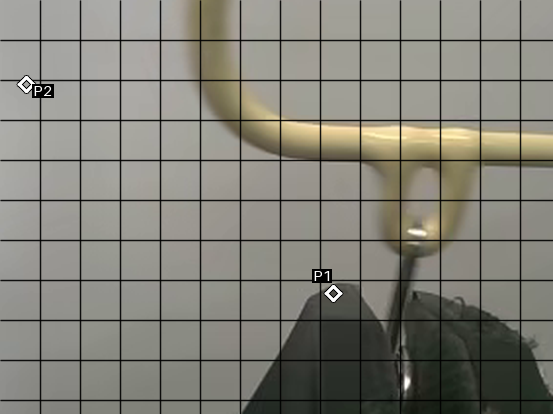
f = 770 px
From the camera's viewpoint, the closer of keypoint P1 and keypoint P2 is keypoint P1.
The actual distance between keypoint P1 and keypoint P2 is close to 511 millimeters.
